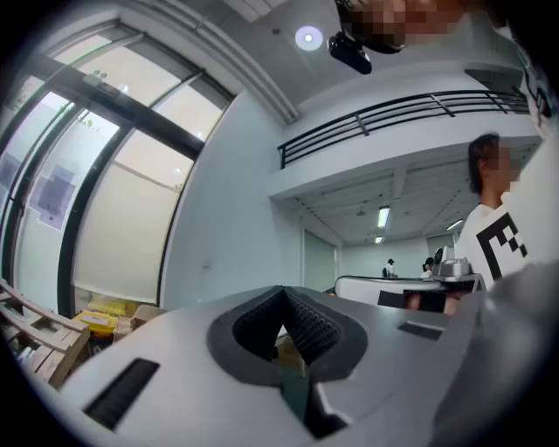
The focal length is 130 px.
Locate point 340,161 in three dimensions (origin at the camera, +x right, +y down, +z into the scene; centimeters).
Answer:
(76.0, -77.8, 150.2)

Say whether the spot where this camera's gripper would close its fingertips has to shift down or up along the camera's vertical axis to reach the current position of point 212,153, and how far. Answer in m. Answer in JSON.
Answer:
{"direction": "up", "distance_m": 0.877}

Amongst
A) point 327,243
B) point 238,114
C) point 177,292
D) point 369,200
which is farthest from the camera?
point 327,243

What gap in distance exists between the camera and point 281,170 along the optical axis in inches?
83.10

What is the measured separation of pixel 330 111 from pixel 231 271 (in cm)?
346.2

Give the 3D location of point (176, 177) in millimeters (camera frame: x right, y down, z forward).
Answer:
(-1219, -527, 1280)

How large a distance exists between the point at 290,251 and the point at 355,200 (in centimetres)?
167.0

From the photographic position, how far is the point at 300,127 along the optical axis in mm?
2609

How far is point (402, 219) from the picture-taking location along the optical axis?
117.42 inches

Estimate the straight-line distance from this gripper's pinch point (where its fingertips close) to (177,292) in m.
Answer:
1.30

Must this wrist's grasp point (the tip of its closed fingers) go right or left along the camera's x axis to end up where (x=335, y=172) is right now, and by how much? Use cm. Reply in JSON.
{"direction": "right", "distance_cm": 67.9}

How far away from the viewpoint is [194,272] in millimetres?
1046

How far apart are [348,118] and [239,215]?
241.8 cm

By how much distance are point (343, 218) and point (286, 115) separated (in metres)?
3.09

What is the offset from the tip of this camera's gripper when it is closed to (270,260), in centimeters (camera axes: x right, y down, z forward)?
(-15.5, 51.7, 179.1)

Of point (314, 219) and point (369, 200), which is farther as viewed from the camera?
point (314, 219)

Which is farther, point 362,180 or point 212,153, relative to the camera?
point 362,180

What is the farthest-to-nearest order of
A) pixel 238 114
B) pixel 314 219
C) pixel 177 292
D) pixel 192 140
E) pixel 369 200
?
pixel 314 219
pixel 369 200
pixel 238 114
pixel 192 140
pixel 177 292

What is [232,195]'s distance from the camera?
154.6cm

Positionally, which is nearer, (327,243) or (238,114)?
(238,114)

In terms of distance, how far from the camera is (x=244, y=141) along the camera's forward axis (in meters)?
1.83

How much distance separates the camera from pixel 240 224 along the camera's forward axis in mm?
1581

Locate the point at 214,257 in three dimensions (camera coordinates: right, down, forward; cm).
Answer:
(-67.0, 36.5, 123.7)

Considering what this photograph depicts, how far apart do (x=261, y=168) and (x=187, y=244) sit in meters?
1.60

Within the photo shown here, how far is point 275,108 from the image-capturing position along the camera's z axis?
260.4cm

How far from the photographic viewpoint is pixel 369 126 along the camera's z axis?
62.40 inches

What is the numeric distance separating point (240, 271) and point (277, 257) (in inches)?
28.31
